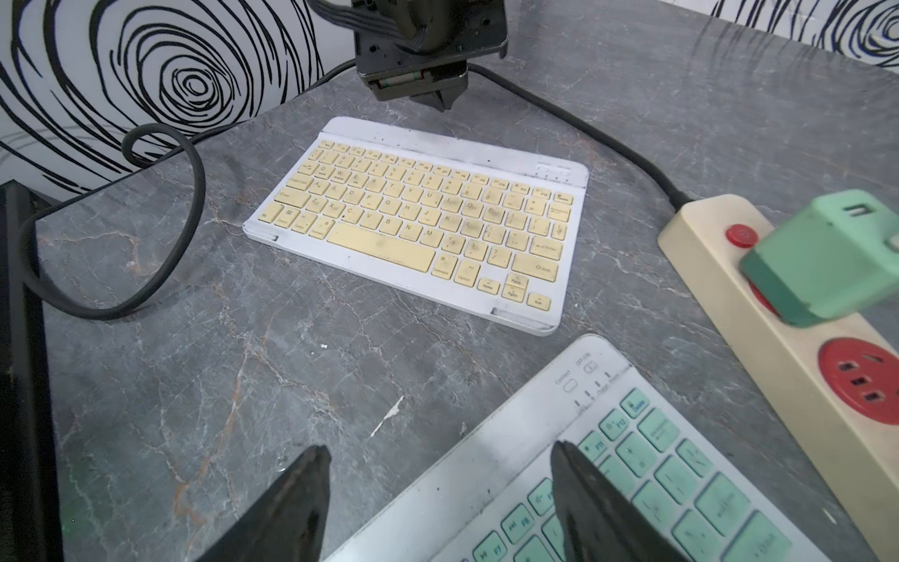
What's the lateral misalignment of the green-keyed keyboard at (x=632, y=467) relative to the jaws, in inches? Answer in a sentence. The lateral move that lines the hand up with the green-keyed keyboard at (x=632, y=467) is 3.7 inches right.
Are my fingertips within 10 inches of the power strip at (x=797, y=350)? Yes or no? yes
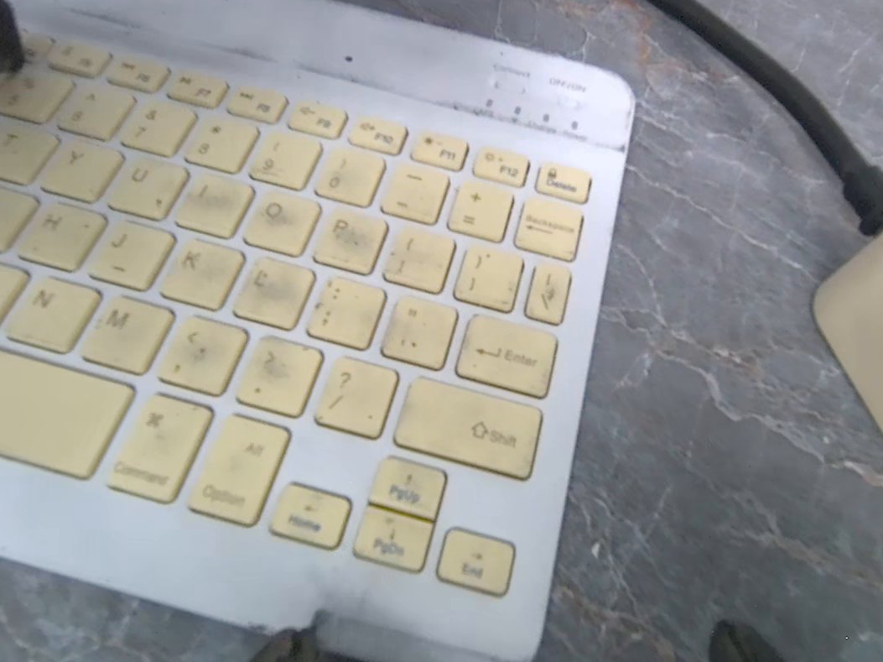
What's the lateral misalignment of the yellow keyboard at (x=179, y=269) relative to the jaws, in inches? Answer in a sentence. The lateral move that lines the hand up with the yellow keyboard is 3.1 inches left.
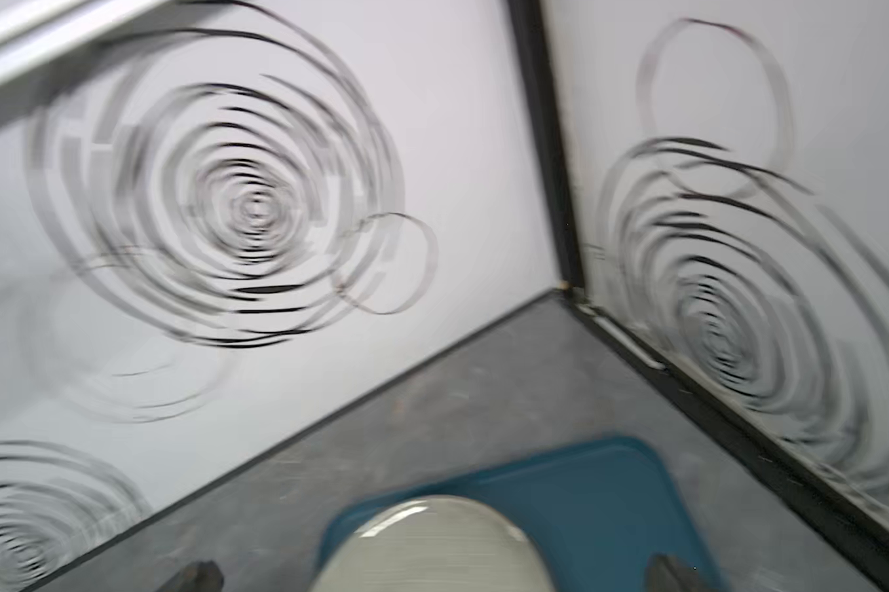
What's the lateral misalignment of the blue tray at (x=602, y=496) relative to the jaws, in inches? Answer in a sentence. The lateral move that lines the hand up with the blue tray at (x=602, y=496) is 5.2 inches right.
